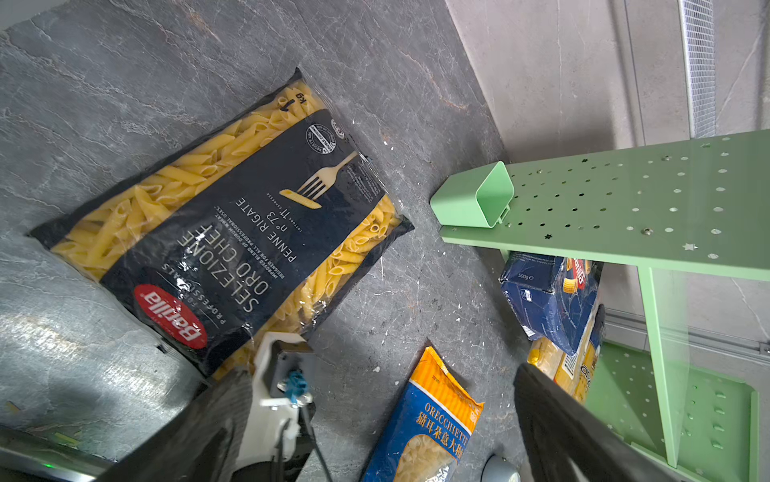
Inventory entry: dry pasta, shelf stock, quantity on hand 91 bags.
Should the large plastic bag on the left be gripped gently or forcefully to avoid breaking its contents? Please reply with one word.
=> Gently
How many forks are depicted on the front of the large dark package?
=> One fork
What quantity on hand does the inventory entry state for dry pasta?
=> The inventory entry states a quantity of 91 bags on hand.
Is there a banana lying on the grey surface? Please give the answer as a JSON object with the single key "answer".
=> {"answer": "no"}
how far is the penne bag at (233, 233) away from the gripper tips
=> The straight-line distance between the gripper tips and the penne bag at (233, 233) is 186 millimeters.
